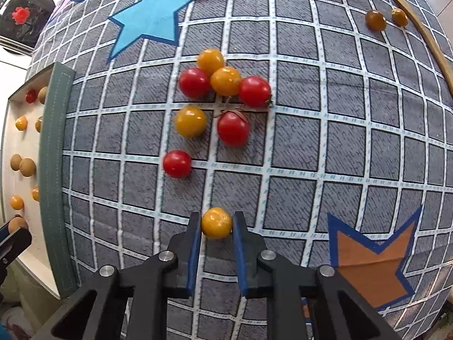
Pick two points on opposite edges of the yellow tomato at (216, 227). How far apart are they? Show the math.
True size ≈ 2.1 cm
Edges: (216, 207), (216, 239)
Size in pixels = 239 − 207 = 32 px
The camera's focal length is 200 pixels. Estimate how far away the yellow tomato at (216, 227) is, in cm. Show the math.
Distance from the camera = focal length × true size ÷ size in pixels = 200 × 2.1 ÷ 32 = 13.1 cm
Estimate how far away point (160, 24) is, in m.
0.150
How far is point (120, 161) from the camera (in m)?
0.157
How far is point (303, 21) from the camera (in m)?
0.120
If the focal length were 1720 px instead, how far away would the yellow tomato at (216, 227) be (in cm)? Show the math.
Distance from the camera = focal length × true size ÷ size in pixels = 1720 × 2.1 ÷ 32 = 112.9 cm
